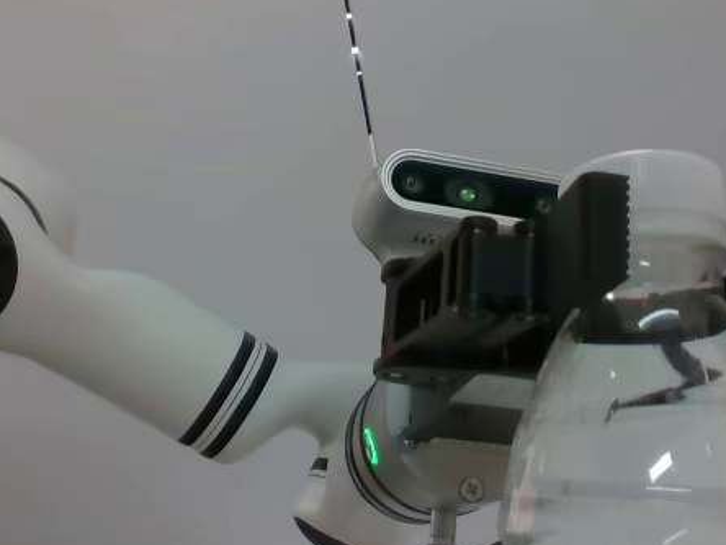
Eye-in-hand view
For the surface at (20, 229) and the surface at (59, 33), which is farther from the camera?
Probably the surface at (59, 33).

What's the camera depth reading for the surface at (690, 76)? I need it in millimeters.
806 millimetres.

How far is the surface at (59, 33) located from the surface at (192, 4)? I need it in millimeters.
103 millimetres

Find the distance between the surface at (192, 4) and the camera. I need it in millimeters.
About 789 millimetres.

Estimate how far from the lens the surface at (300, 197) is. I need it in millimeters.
That's 802 millimetres.

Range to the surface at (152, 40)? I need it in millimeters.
It's about 789 millimetres away.

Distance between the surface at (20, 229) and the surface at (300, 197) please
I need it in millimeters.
About 396 millimetres, straight-line.

